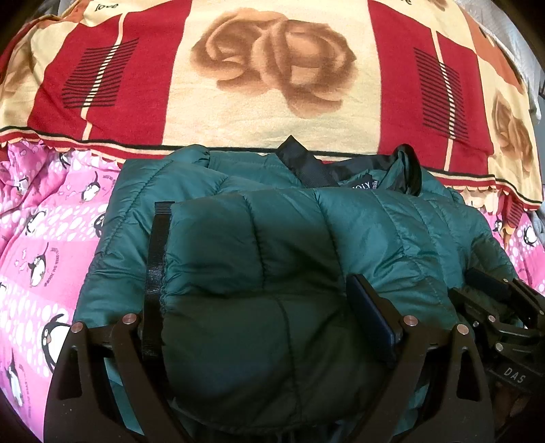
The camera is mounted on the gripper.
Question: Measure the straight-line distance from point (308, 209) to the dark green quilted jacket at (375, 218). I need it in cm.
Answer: 4.5

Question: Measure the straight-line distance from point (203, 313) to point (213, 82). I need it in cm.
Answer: 24.5

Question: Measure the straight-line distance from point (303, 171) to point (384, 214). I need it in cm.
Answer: 10.1

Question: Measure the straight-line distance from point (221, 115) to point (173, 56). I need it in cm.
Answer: 12.3

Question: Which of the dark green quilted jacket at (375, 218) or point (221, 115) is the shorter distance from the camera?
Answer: dark green quilted jacket at (375, 218)

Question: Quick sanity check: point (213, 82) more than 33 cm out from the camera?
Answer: no

